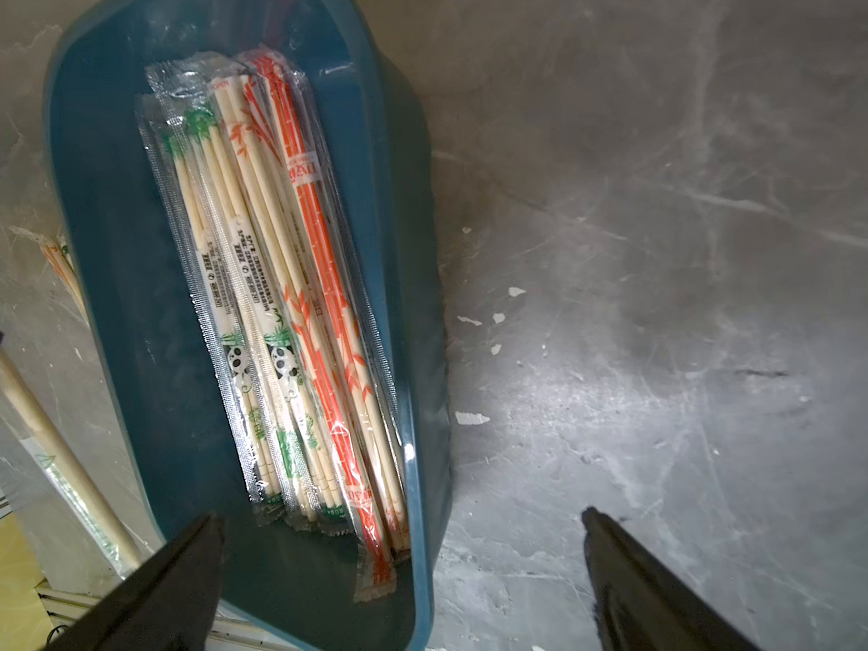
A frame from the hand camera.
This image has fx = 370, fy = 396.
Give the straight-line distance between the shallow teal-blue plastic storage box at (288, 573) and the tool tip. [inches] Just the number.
5.4
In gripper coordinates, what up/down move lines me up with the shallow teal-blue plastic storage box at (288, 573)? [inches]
4.5 down
